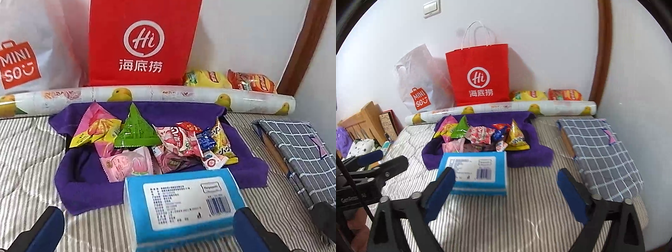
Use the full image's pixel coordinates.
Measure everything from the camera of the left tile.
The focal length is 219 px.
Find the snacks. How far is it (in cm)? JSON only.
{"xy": [152, 143], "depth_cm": 33.5}
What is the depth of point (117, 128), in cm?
35.0
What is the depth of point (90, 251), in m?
0.257
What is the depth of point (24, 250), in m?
0.069
